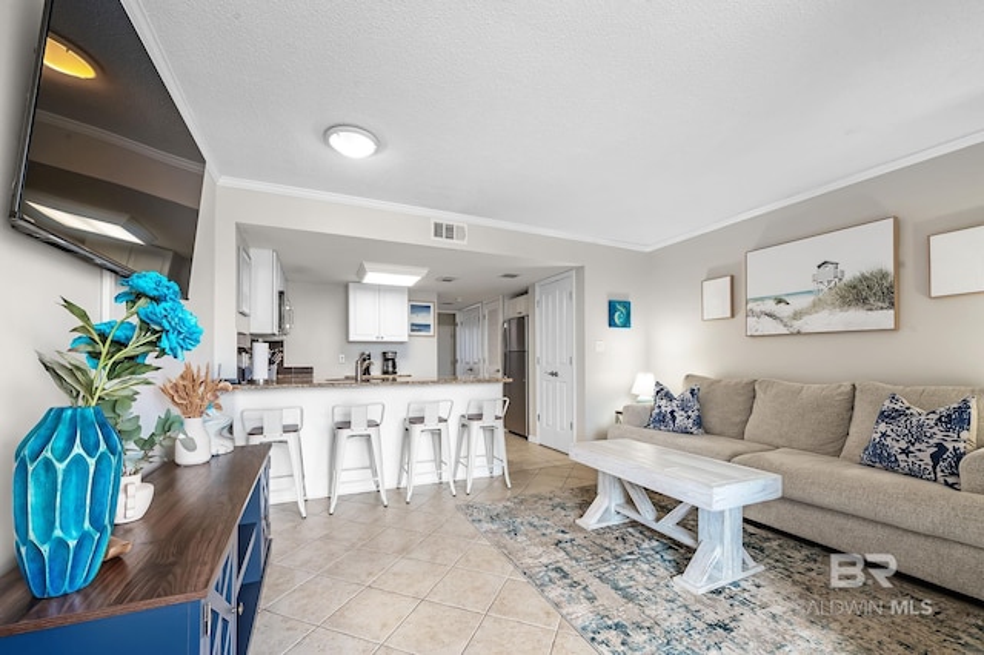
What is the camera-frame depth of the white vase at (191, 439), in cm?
187.4
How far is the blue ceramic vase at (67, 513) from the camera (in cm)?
84.2
